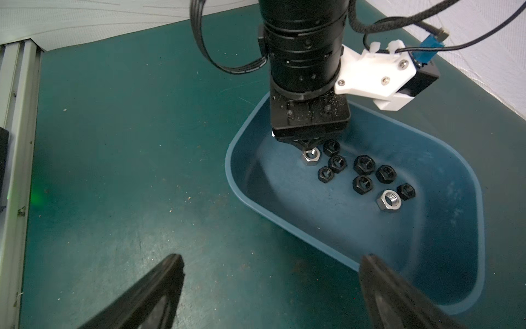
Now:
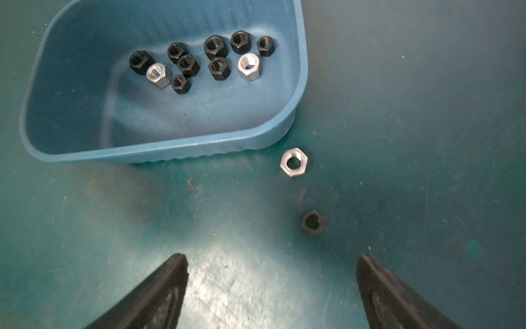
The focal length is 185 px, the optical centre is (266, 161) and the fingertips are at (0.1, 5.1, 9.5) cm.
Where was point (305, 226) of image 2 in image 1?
out of view
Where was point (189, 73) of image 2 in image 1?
[336, 170]
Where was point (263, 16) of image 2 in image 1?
[414, 169]
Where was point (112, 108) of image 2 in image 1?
[262, 153]
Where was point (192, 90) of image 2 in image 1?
[331, 184]
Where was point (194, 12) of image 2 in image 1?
[365, 134]
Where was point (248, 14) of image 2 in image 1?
[404, 161]
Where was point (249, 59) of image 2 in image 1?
[393, 196]
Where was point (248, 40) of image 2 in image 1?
[394, 178]
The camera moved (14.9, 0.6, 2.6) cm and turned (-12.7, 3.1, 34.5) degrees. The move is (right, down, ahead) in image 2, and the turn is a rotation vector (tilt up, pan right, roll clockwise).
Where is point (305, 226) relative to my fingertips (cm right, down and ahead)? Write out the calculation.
In image 1: out of view, so can't triangulate
Estimated depth ≈ 17.0 cm
Right of the camera ≈ 3.6 cm
Down from the camera ≈ 5.6 cm
Offset = (right, down, depth) - fingertips = (3.6, 5.6, 17.0) - (0.1, 5.1, 9.5) = (3.5, 0.5, 7.5) cm
If I closed now, would that point be between the fingertips? no
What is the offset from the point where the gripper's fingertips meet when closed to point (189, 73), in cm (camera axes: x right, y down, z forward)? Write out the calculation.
In image 1: (336, 170)
Lens distortion: small
With the camera's turn undone = (336, 170) rotated by (12.7, -3.1, -34.5) degrees = (308, 92)
Disparity in x = 308 - 189 = 119 px
Pixels from centre = 308 - 266 = 42 px
Depth = (focal length × move right - pixels from centre × move ahead) / disparity = (185 × 14.9 - 42 × 2.6) / 119 = (2756.5 - 109.2) / 119 = 2647.3 / 119 = 22.2 cm
Right of the camera ≈ -9.4 cm
Down from the camera ≈ -9.9 cm
Offset = (right, down, depth) - fingertips = (-9.4, -9.9, 22.2) - (0.1, 5.1, 9.5) = (-9.5, -15.0, 12.7) cm
If I closed now, would that point be between the fingertips? no
